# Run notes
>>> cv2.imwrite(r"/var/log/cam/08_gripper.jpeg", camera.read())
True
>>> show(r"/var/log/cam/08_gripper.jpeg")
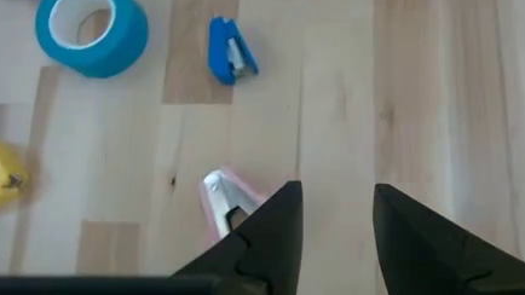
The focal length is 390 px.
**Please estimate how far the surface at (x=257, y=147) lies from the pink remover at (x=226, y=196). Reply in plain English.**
The segment joining the surface at (x=257, y=147) and the pink remover at (x=226, y=196) has a length of 3.4 cm.

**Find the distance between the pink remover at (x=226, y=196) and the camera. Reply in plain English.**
The pink remover at (x=226, y=196) sits 23.6 cm from the camera.

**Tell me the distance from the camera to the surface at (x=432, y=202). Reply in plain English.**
The distance between the lens and the surface at (x=432, y=202) is 21.7 cm.

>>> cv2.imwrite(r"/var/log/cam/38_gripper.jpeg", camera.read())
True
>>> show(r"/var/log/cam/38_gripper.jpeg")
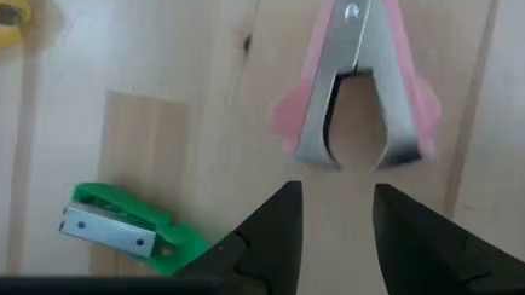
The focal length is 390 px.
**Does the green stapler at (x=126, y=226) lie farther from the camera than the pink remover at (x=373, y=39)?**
Yes.

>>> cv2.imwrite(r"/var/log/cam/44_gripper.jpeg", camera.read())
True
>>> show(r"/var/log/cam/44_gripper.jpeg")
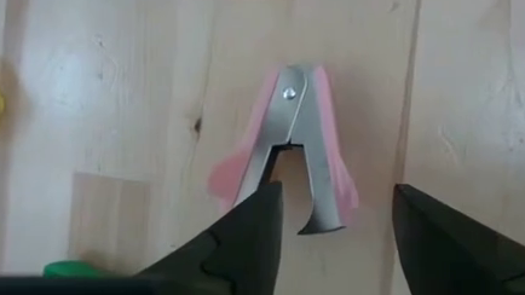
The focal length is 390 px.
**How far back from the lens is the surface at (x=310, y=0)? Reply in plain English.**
Seen from the camera, the surface at (x=310, y=0) lies at a depth of 13.6 cm.

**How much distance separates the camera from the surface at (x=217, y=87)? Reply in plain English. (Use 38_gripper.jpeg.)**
Relative to the camera, the surface at (x=217, y=87) sits at a depth of 14.3 cm.

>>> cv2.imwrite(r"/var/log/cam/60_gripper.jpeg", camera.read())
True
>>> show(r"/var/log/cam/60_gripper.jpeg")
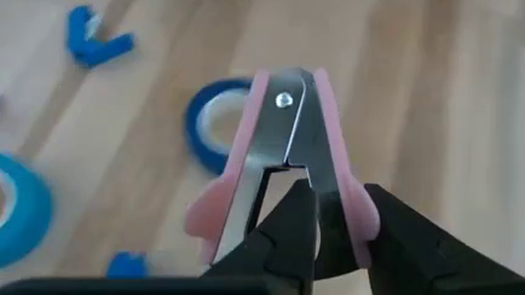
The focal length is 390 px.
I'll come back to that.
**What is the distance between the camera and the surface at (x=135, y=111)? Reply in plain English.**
Relative to the camera, the surface at (x=135, y=111) sits at a depth of 27.5 cm.

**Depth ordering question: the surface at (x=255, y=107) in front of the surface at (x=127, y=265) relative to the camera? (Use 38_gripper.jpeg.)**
Yes.

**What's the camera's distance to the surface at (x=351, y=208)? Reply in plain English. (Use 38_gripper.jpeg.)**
The depth of the surface at (x=351, y=208) is 13.1 cm.

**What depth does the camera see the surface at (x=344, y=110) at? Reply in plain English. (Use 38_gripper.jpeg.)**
The camera sees the surface at (x=344, y=110) at a depth of 12.8 cm.

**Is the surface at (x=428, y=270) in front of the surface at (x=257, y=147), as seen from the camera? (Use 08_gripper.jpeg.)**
Yes.

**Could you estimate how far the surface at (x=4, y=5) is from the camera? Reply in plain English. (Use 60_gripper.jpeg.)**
The distance between the camera and the surface at (x=4, y=5) comes out to 30.5 cm.

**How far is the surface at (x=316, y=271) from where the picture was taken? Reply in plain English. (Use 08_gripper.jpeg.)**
The camera sees the surface at (x=316, y=271) at a depth of 22.4 cm.

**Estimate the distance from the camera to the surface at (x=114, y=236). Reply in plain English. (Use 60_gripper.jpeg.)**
The surface at (x=114, y=236) is at a depth of 24.3 cm.

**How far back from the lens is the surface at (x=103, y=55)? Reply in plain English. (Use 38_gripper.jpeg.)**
The estimated depth of the surface at (x=103, y=55) from the camera is 15.9 cm.

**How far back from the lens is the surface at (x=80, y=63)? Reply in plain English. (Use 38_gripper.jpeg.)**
As far as I can tell, the surface at (x=80, y=63) is 16.4 cm from the camera.

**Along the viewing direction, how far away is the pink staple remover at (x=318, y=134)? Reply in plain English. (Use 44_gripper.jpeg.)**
The range from the camera to the pink staple remover at (x=318, y=134) is 11.8 cm.

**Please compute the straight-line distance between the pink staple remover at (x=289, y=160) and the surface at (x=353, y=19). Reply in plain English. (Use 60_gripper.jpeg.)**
The surface at (x=353, y=19) lies at a distance from the pink staple remover at (x=289, y=160) of about 24.4 cm.

